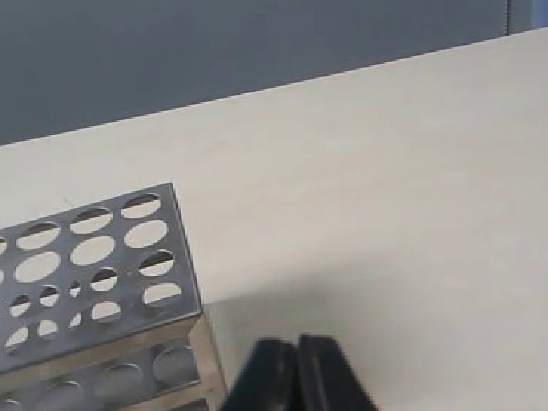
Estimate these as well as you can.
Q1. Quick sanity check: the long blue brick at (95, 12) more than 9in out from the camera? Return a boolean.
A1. This image doesn't seem to have a long blue brick in it.

